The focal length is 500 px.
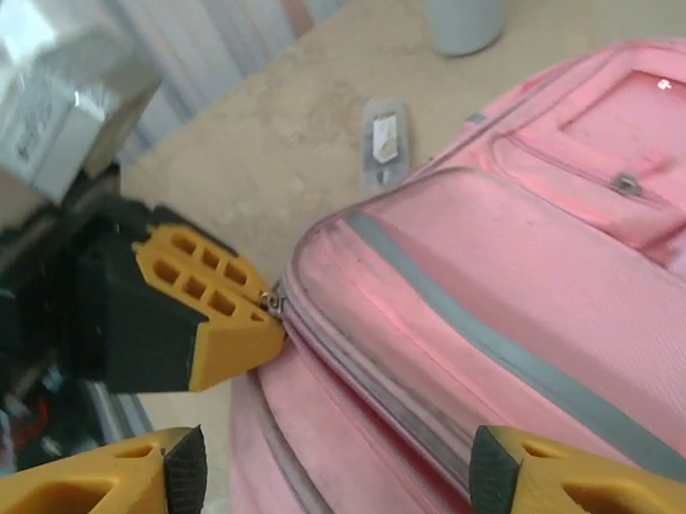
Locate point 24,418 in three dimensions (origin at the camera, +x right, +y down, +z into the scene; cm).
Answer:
(-27.6, 14.0, 42.0)

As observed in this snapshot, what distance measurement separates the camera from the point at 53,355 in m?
0.170

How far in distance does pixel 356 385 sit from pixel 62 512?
11.8 cm

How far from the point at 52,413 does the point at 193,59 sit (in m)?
0.497

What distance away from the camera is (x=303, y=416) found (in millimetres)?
186

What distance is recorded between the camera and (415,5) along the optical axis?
0.651 m

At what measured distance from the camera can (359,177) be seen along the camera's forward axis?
1.557ft

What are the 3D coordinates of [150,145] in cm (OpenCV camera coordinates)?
(-27.6, -16.0, 71.1)

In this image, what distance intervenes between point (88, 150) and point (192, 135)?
0.557m

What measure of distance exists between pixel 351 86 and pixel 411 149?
0.154 meters

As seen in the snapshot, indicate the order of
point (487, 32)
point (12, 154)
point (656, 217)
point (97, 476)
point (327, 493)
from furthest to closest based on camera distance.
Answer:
point (487, 32)
point (656, 217)
point (327, 493)
point (12, 154)
point (97, 476)

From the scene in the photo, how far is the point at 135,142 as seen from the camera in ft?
2.291

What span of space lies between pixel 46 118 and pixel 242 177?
1.408 ft

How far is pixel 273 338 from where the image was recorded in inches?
7.77

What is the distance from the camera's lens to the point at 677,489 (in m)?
0.067

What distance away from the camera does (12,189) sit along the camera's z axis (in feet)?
0.469

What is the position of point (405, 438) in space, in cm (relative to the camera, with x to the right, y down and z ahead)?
(2.1, 6.2, 16.7)

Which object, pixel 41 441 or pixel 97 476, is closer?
pixel 97 476

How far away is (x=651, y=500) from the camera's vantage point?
2.55 inches

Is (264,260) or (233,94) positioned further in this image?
(233,94)

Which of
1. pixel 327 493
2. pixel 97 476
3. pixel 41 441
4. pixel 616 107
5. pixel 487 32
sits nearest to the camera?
pixel 97 476

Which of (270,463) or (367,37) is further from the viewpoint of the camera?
(367,37)

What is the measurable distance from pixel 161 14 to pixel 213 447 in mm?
563
